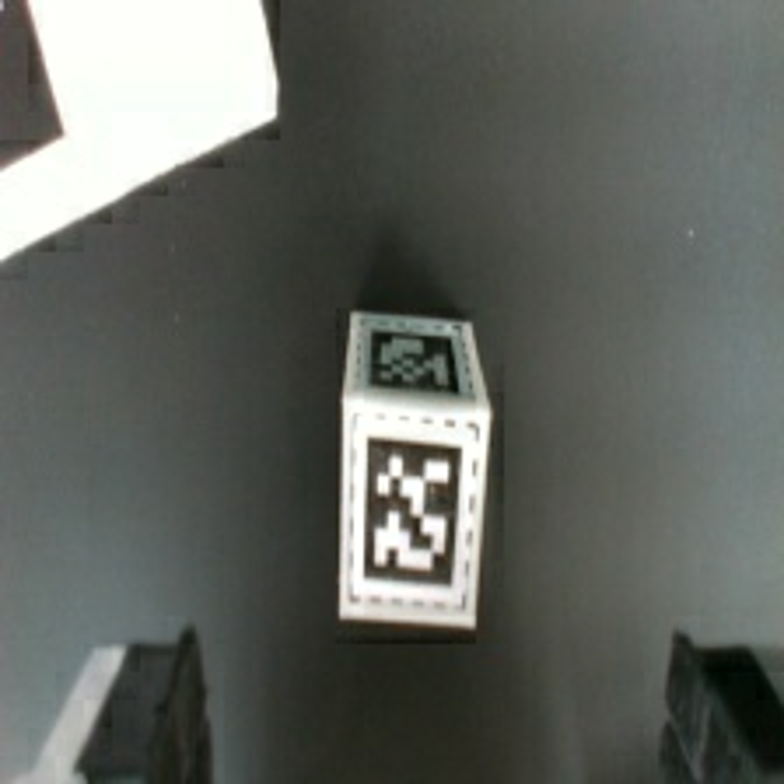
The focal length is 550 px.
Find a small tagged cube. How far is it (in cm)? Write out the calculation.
Pixel: (418, 414)
Endpoints: (346, 469), (486, 472)
Size in pixels = sqrt((486 - 346)^2 + (472 - 469)^2) = 140 px
Actual size ≈ 2.9 cm
Distance = focal length * actual size / size in pixels = 550 * 2.9 / 140 = 11.4 cm
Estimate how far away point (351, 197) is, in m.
0.135
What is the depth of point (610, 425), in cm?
14.9
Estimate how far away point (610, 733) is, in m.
0.171
